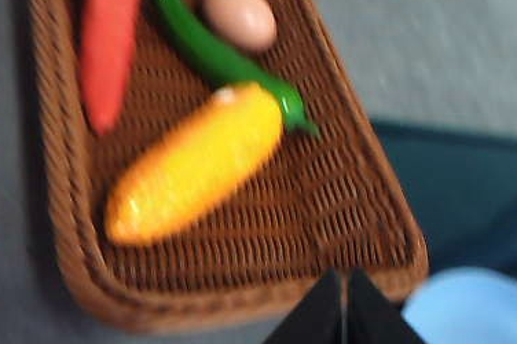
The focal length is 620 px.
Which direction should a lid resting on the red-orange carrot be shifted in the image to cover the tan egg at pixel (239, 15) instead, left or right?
right
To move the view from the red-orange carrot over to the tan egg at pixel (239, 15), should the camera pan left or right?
right
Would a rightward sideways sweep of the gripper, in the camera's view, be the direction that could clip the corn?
no
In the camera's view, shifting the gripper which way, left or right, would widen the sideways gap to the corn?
right
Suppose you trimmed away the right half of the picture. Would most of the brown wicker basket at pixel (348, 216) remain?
no
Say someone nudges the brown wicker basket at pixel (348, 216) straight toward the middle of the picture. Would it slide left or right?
left
